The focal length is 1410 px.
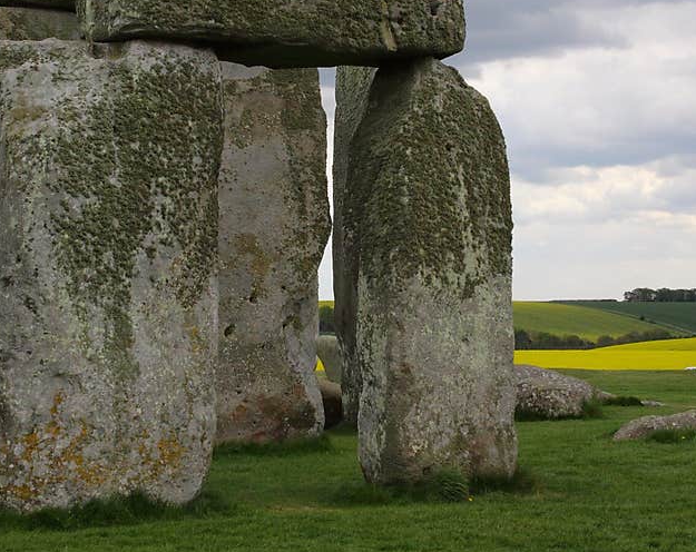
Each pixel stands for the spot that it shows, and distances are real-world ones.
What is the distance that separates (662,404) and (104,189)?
44.6 ft

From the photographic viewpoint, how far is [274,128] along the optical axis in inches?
671

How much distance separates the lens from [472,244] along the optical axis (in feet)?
39.1

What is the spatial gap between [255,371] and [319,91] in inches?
140

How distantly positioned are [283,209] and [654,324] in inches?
1473

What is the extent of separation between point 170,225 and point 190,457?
5.94ft

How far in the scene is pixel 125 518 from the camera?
10452 mm

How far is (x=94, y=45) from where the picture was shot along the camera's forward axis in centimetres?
1129

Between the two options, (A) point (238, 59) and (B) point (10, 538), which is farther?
(A) point (238, 59)

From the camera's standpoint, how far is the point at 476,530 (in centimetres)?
1019

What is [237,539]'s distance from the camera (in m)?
10.0

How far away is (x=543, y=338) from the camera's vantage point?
45322 millimetres

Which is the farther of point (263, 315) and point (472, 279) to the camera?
point (263, 315)

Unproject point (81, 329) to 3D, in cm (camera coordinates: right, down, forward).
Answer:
(-195, 39, 1038)

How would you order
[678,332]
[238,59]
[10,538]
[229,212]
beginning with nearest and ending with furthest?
[10,538] → [238,59] → [229,212] → [678,332]

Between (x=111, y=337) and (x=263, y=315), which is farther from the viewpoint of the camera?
(x=263, y=315)

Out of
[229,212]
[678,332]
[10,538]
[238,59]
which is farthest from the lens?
[678,332]

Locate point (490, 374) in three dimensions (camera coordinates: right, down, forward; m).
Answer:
(1.21, 0.84, 11.97)

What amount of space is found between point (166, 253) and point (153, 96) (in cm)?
121

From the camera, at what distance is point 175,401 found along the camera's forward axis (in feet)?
35.5

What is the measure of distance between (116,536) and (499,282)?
4.05 m

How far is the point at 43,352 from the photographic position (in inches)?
406

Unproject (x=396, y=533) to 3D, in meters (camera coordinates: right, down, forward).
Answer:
(0.35, 1.84, 10.06)
